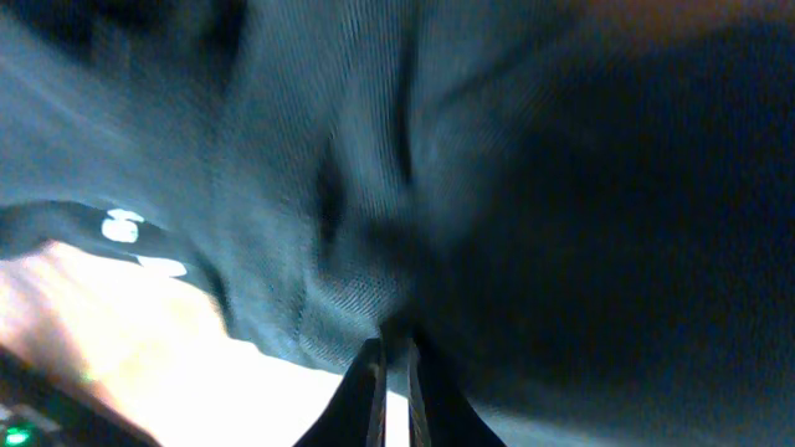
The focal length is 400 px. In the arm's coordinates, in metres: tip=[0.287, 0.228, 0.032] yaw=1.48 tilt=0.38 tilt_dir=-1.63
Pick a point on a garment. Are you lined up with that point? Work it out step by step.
Garment: pixel (404, 165)
Where the gripper would land: (419, 321)
Offset right in the image ~ -0.006 m
Offset up in the image ~ 0.043 m
Image right, in the arm's axes = (cos(yaw), sin(yaw)) = (cos(1.48), sin(1.48)) = (0.091, 0.996)
Image up, in the arm's axes = (-sin(yaw), cos(yaw)) = (-0.996, 0.091)
Move = offset right * image right + offset up * image up = -0.006 * (0.091, 0.996) + 0.043 * (-0.996, 0.091) = (-0.043, -0.002) m
Goal = tip + move = (0.287, 0.228) + (-0.043, -0.002) = (0.244, 0.226) m
Distance to move = sqrt((-0.043)**2 + (-0.002)**2) = 0.043 m
Lined up (within 0.02 m)? 0.043 >= 0.02, so no
